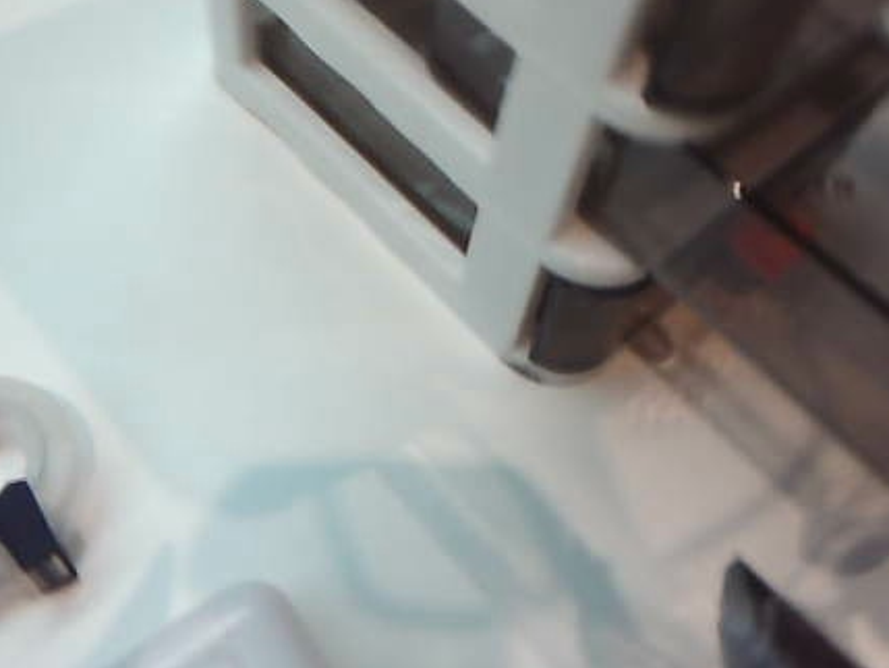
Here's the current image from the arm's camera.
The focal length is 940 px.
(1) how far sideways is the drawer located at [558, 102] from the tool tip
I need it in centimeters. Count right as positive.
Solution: 3.8
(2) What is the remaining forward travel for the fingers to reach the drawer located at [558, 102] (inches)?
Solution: 4.4
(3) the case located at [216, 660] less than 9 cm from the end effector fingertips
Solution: No.
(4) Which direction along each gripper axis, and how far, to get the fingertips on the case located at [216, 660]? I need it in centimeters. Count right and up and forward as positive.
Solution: (-3.3, -10.2, 6.9)
